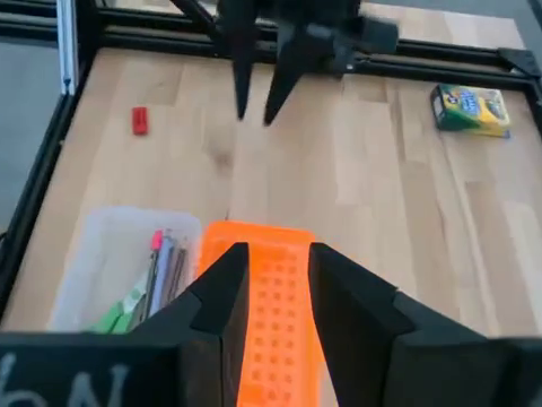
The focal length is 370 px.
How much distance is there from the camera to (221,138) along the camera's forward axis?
527 mm

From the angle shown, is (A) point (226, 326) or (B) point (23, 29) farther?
(B) point (23, 29)

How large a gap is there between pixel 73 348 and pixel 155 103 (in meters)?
0.554

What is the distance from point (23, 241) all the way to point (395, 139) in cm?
52.7

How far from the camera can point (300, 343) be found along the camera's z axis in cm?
40.7

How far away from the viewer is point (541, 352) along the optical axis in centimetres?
3.7

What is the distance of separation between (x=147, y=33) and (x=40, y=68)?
0.583ft

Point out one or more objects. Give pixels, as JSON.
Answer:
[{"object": "clear box", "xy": [125, 266]}]

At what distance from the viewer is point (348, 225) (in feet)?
1.610

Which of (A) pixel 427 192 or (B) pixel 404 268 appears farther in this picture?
(A) pixel 427 192

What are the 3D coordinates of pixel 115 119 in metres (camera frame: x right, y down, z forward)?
(-0.226, -0.122, 0.517)

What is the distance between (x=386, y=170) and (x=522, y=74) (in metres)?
0.334

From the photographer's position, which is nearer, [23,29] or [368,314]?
[368,314]

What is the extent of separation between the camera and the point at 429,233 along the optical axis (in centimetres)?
50.2

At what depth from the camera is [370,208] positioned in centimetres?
50.7

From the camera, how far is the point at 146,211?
456mm

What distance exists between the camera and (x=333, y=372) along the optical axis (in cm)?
8.7

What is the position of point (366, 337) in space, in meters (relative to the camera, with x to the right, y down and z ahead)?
(0.018, 0.025, 0.070)
